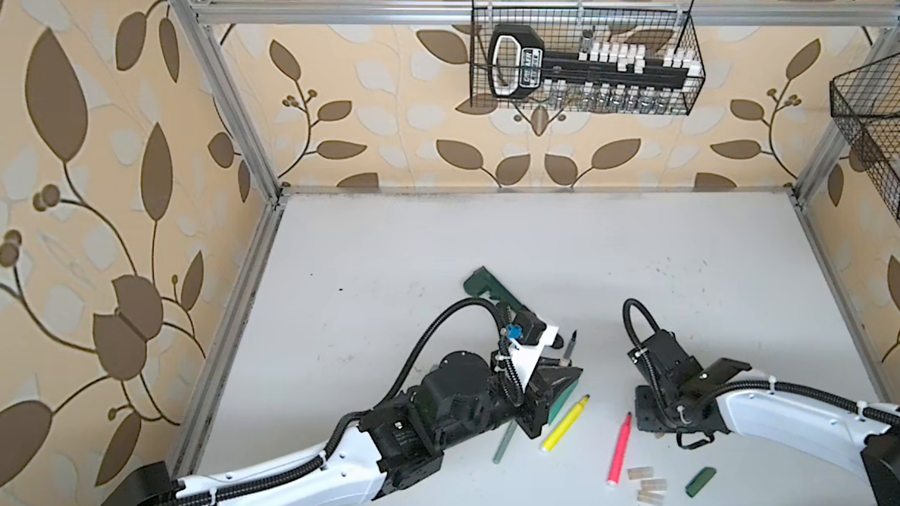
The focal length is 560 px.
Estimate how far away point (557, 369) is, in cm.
70.9
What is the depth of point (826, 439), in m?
0.51
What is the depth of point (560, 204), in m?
1.23
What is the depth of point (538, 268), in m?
1.09
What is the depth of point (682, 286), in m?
1.07
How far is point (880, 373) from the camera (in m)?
1.00
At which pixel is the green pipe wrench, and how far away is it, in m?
(480, 282), 1.053 m
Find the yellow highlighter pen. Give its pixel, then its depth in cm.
(568, 423), 89.2 cm
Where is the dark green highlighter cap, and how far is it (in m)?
(699, 481), 0.834 m
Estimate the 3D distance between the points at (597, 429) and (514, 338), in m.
0.35
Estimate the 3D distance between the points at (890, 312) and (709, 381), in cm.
54.0
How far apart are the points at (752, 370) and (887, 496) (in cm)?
19.7
